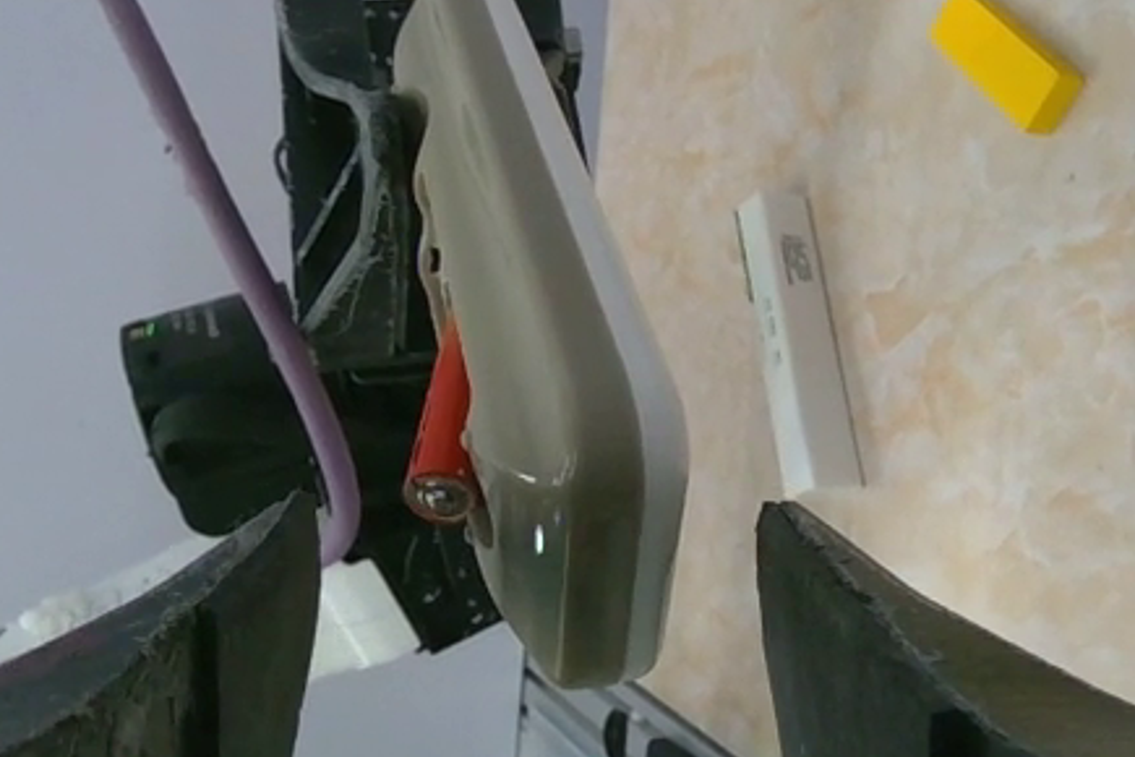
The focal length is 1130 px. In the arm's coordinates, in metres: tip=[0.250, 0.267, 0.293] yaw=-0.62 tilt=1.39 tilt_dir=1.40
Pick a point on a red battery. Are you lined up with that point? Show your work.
Red battery: at (439, 476)
Where the gripper would land if lowered vertically: (537, 520)
Gap right in the picture ≈ -0.003 m
Gap up in the picture ≈ 0.005 m
Picture right, in the arm's axes = (cos(yaw), sin(yaw)) = (cos(-0.62), sin(-0.62)) = (0.814, -0.581)
Picture up, in the arm's axes = (-sin(yaw), cos(yaw)) = (0.581, 0.814)
Move = gap right × picture right + gap up × picture up = -0.003 × (0.814, -0.581) + 0.005 × (0.581, 0.814) = (0.000, 0.006) m
Target = tip + move = (0.250, 0.267) + (0.000, 0.006) = (0.250, 0.273) m
Distance to move = √(0.000² + 0.006²) = 0.006 m
Lined up (within 0.02 m)? 0.006 < 0.02, so yes
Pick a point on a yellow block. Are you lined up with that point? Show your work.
Yellow block: at (1016, 69)
Where the gripper would land if lowered vertically: (537, 520)
Gap right in the picture ≈ -0.151 m (as if seen from straight overhead; perspective puts the point's pixel right of the landing spot)
Gap up in the picture ≈ 0.191 m
Picture right, in the arm's axes = (cos(yaw), sin(yaw)) = (cos(-0.62), sin(-0.62)) = (0.814, -0.581)
Picture up, in the arm's axes = (-sin(yaw), cos(yaw)) = (0.581, 0.814)
Move = gap right × picture right + gap up × picture up = -0.151 × (0.814, -0.581) + 0.191 × (0.581, 0.814) = (-0.012, 0.243) m
Target = tip + move = (0.250, 0.267) + (-0.012, 0.243) = (0.238, 0.510) m
Distance to move = √((-0.012)² + 0.243²) = 0.243 m
Lined up (within 0.02 m)? 0.243 ≥ 0.02, so no
